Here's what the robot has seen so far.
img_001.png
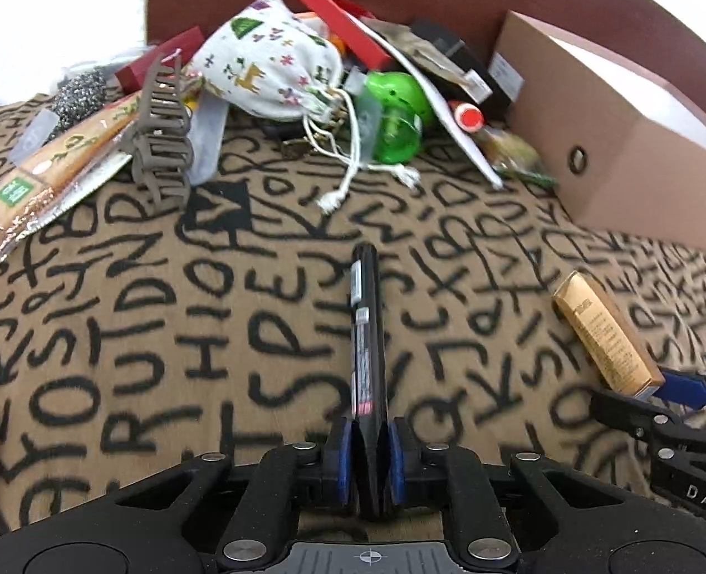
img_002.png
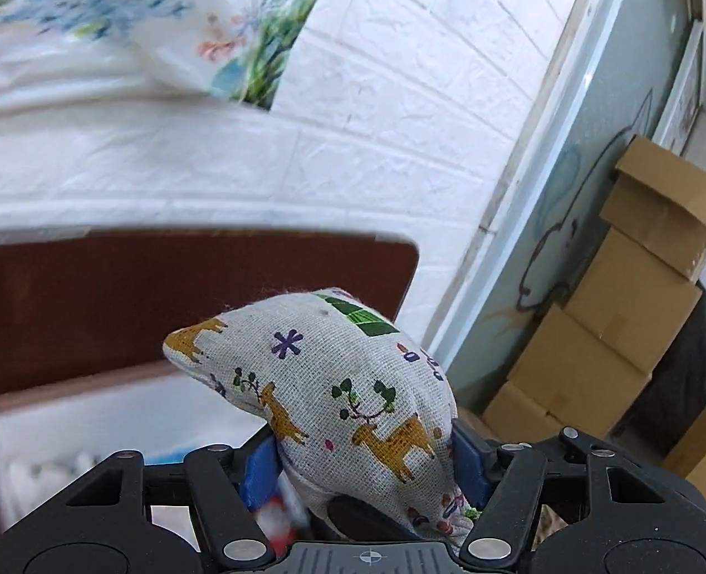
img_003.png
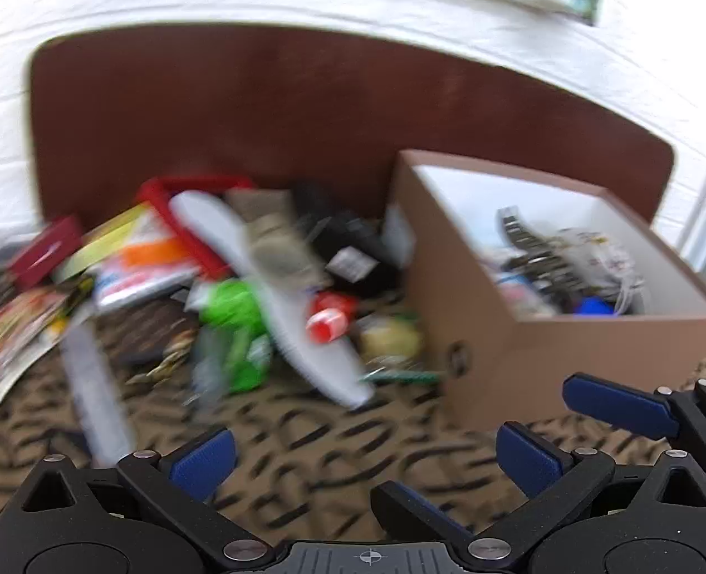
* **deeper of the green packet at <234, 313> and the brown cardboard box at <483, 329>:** The green packet
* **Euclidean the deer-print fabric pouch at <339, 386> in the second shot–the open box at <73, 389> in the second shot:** 25.2 centimeters
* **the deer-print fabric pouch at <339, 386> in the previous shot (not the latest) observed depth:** 12.9 centimeters
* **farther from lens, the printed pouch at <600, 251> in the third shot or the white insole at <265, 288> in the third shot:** The printed pouch
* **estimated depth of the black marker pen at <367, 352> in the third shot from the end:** 17.3 centimeters
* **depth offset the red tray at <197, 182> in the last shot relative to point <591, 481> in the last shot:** 28.0 centimeters
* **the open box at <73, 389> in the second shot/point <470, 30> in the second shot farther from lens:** Point <470, 30> in the second shot
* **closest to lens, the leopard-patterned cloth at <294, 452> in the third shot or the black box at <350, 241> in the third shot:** The leopard-patterned cloth
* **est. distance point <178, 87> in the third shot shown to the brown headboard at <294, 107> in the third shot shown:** 12.0 centimeters
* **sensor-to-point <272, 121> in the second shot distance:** 32.4 centimeters
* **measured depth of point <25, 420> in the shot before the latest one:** 23.1 centimeters
